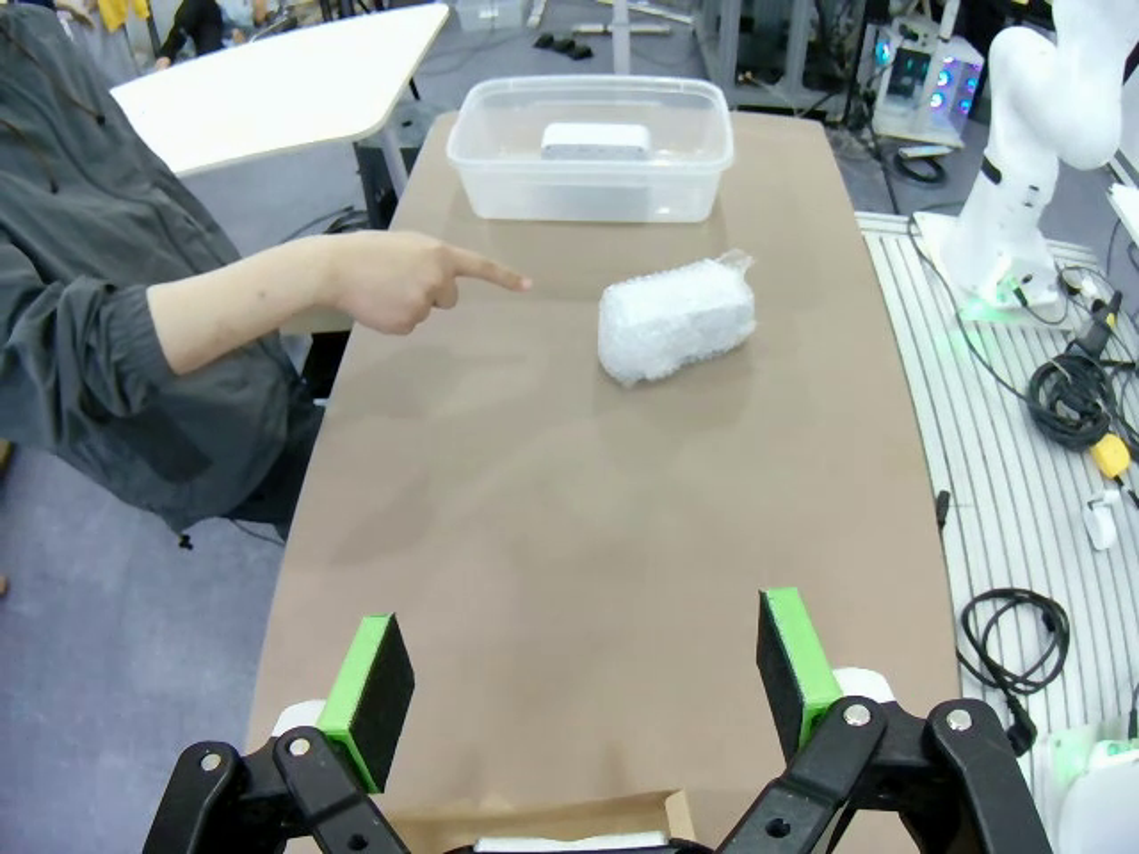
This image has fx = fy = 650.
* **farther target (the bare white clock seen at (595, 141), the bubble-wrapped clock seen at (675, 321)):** the bare white clock
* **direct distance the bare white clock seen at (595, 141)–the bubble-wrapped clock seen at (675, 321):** 30 cm
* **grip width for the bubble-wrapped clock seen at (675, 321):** 9 cm
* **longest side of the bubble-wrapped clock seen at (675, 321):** 15 cm
